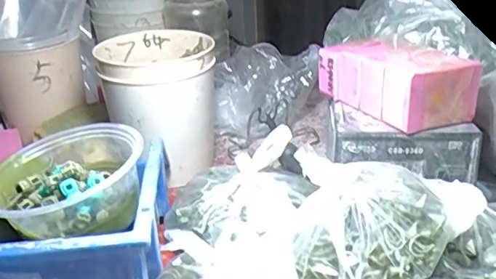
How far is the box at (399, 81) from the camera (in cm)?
42.9
